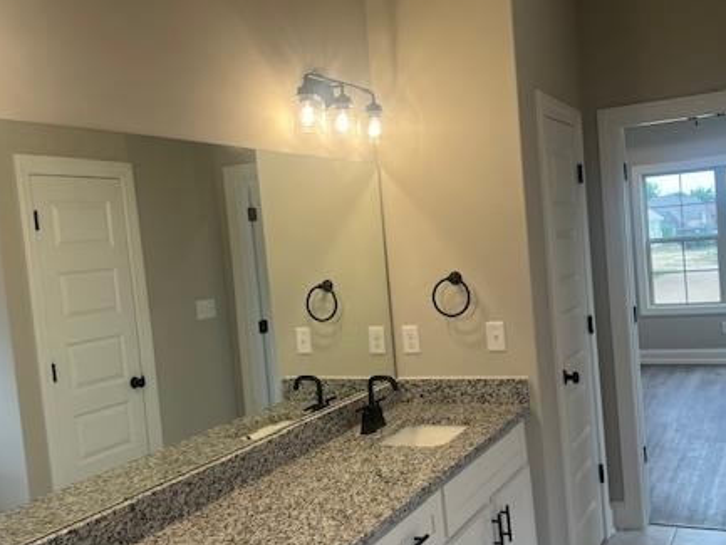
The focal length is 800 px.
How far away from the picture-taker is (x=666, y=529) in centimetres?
392

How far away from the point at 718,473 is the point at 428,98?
3.02 m

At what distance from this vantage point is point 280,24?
8.83ft

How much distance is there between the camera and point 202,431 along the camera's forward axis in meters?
2.24

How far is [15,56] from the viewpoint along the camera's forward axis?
1.76 m

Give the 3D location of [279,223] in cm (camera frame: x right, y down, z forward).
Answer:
(-28, -16, 269)

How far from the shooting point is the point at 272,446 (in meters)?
2.44

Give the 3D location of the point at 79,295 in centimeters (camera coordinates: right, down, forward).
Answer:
(-66, 5, 187)

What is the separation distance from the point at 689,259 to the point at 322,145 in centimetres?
662

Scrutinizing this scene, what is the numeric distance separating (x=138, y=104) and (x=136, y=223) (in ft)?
1.01

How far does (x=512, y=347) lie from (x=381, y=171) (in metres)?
0.87

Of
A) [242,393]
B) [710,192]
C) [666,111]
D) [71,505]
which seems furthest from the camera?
[710,192]

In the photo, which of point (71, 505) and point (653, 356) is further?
point (653, 356)

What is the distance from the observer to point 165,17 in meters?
2.19

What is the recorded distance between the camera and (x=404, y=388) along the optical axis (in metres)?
3.21

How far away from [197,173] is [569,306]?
1.83 m

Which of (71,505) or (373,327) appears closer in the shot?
(71,505)

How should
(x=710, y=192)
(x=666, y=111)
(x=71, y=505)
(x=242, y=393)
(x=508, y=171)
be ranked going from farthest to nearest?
(x=710, y=192) → (x=666, y=111) → (x=508, y=171) → (x=242, y=393) → (x=71, y=505)

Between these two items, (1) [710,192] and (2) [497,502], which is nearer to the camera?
(2) [497,502]

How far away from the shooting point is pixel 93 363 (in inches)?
74.9

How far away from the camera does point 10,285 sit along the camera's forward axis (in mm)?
1711

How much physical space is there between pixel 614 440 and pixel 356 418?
5.41 feet

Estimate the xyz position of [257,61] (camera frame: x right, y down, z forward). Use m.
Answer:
(-0.34, -0.67, 2.58)
